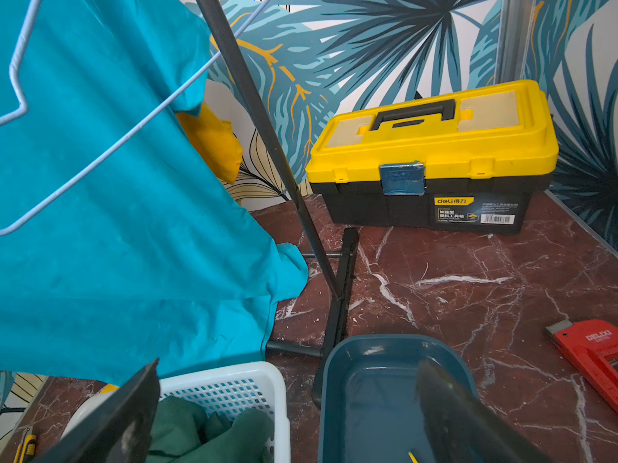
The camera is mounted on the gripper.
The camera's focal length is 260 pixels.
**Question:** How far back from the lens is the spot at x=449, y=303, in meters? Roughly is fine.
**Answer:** 0.42 meters

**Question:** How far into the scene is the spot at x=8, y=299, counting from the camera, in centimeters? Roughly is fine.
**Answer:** 27 centimeters

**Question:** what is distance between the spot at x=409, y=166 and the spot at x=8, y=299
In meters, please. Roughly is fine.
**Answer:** 0.55 meters

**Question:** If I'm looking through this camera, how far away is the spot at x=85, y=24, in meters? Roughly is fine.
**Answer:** 0.24 meters

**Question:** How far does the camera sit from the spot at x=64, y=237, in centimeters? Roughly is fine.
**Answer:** 29 centimeters

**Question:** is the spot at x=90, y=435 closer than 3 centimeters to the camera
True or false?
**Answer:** False

